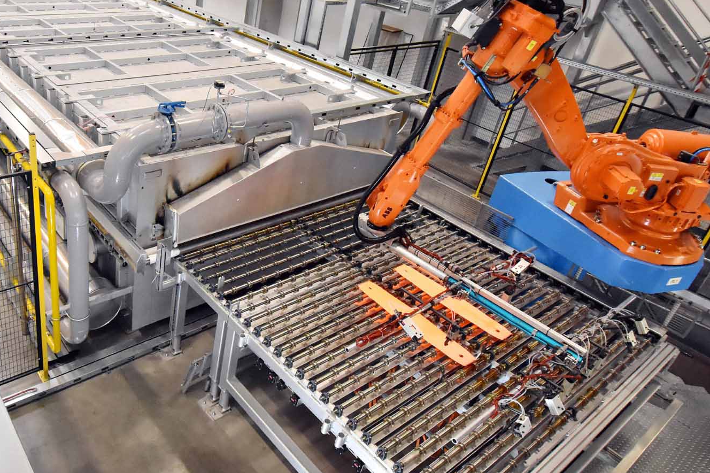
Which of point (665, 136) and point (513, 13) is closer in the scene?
point (513, 13)

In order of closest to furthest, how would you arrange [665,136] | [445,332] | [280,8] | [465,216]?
[445,332], [665,136], [465,216], [280,8]

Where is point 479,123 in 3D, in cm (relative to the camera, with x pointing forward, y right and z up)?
(942, 225, 205)

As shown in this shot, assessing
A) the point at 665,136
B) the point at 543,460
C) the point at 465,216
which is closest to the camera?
the point at 543,460

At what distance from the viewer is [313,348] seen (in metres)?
3.09

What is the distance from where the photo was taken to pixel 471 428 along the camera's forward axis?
2801 millimetres

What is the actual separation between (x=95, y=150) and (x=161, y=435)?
6.37ft

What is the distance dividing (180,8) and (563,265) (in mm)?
6019

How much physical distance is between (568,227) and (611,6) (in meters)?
3.74

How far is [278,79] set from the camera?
5.33 meters

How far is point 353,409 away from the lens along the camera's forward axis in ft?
9.08

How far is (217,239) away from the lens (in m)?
3.91

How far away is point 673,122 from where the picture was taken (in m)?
6.78

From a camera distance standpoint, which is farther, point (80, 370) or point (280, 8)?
point (280, 8)

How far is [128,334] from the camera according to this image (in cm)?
433

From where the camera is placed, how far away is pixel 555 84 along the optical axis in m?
3.75

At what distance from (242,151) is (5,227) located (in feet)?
7.67

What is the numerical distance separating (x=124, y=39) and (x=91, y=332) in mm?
3258

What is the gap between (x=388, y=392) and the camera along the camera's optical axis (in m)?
2.94

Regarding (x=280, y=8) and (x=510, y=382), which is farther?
(x=280, y=8)

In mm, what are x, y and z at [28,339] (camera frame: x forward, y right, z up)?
(4112, -2543, -799)

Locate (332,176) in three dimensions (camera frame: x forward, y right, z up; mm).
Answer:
(4574, -199, 528)

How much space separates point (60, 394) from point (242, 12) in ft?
38.7
